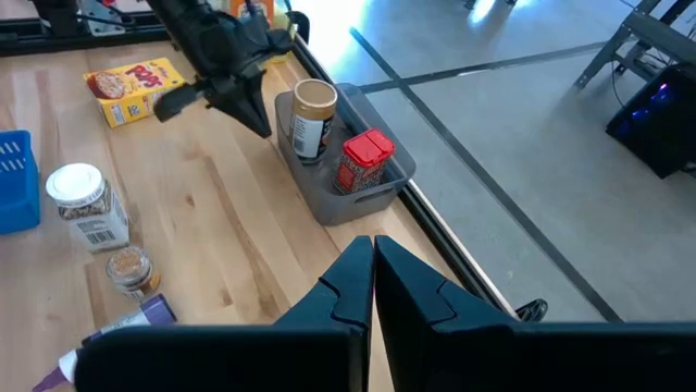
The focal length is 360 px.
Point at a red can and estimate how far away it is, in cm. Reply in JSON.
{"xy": [368, 148], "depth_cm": 46.6}
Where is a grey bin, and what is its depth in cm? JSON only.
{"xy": [337, 207], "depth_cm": 44.5}
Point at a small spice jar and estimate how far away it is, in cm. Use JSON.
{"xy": [132, 273], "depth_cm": 34.4}
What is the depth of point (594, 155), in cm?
219.2
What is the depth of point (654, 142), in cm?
215.2
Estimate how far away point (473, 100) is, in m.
2.284
